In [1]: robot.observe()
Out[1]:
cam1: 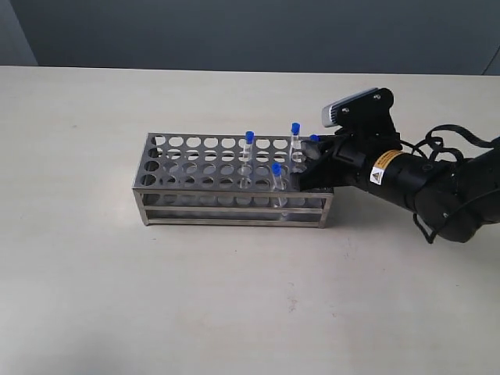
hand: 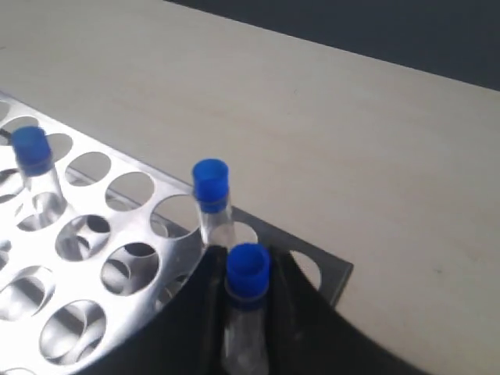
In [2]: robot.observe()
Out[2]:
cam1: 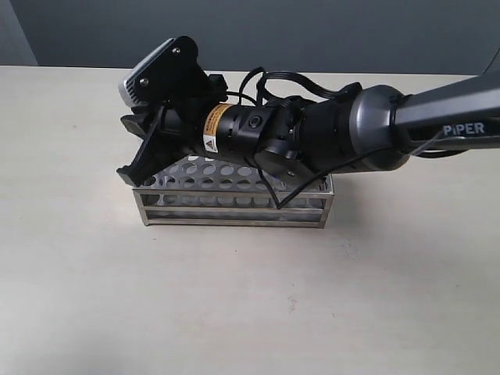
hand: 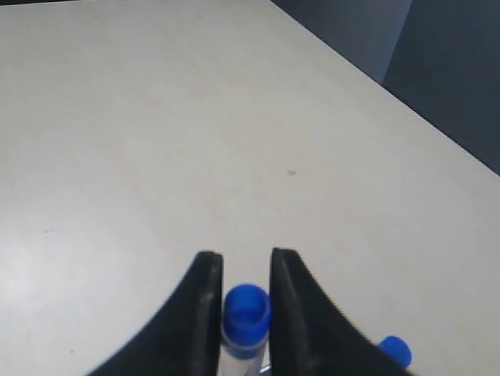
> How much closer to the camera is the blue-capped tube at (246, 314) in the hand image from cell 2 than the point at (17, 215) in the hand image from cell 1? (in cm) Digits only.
5.0
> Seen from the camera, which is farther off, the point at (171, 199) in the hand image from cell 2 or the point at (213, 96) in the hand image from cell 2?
point at (213, 96) in the hand image from cell 2
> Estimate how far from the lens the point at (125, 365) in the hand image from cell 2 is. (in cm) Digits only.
7.1
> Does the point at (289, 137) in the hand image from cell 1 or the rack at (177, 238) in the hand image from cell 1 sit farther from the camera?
point at (289, 137) in the hand image from cell 1
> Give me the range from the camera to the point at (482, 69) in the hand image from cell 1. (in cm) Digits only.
37.5
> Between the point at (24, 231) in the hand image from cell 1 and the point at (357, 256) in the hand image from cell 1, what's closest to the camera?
point at (24, 231) in the hand image from cell 1
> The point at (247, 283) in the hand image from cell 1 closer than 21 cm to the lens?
Yep.
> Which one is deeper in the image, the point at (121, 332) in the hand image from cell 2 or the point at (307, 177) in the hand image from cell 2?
point at (307, 177) in the hand image from cell 2
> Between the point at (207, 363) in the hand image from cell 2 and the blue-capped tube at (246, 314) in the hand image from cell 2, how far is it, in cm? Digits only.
2.6
